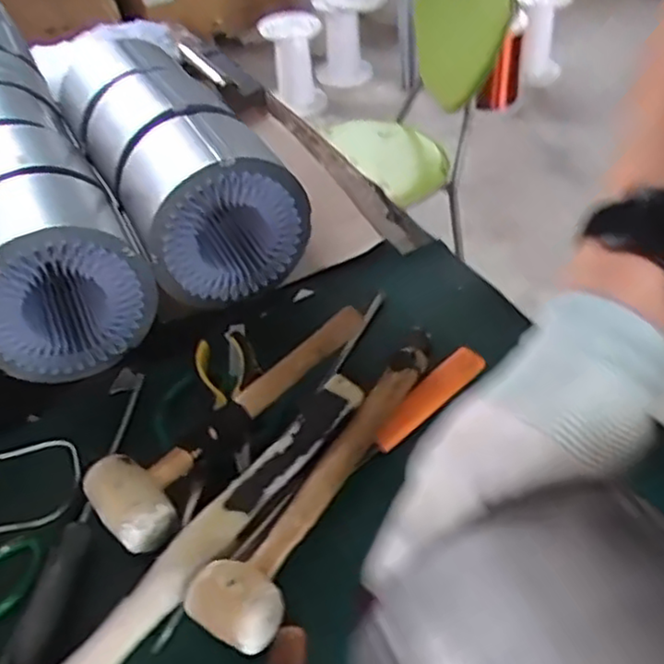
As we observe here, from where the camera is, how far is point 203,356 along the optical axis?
0.627m

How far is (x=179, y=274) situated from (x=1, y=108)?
1.383ft

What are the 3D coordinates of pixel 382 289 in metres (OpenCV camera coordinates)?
(0.048, -0.041, 0.673)

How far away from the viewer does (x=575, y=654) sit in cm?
21.8

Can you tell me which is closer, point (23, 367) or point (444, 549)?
point (444, 549)

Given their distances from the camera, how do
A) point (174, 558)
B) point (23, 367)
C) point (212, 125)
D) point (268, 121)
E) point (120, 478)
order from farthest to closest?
point (268, 121) > point (212, 125) > point (23, 367) > point (120, 478) > point (174, 558)

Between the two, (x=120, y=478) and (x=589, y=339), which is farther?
(x=120, y=478)

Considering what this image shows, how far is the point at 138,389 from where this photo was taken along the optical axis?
635 mm

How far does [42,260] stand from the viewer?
578 millimetres

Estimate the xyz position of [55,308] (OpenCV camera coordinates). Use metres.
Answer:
(-0.242, -0.021, 0.613)

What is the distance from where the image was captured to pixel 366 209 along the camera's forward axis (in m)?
0.834

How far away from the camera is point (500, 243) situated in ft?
7.118

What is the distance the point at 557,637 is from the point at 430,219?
1.362 metres

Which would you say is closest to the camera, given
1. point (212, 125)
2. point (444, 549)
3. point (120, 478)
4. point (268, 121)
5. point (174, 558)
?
point (444, 549)

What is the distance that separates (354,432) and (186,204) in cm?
25.1

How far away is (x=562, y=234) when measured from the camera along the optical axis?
2.248m

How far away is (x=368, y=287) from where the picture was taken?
691 mm

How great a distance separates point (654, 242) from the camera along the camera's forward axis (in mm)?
296

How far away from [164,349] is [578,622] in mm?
519

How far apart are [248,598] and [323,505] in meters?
0.090

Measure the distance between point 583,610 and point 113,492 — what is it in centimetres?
37.3

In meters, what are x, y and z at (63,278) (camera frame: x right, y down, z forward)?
(-0.231, -0.046, 0.602)

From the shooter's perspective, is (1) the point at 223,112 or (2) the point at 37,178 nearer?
(2) the point at 37,178
